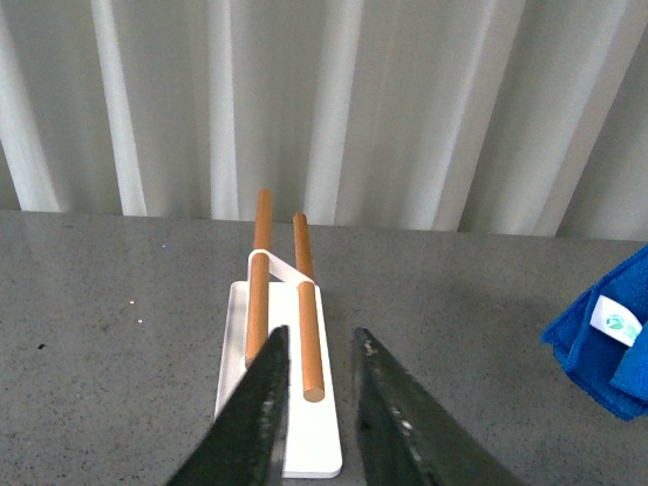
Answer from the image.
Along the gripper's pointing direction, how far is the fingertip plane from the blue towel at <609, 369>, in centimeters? 16.5 cm
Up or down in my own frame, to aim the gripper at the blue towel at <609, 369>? down
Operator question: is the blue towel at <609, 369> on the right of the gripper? yes
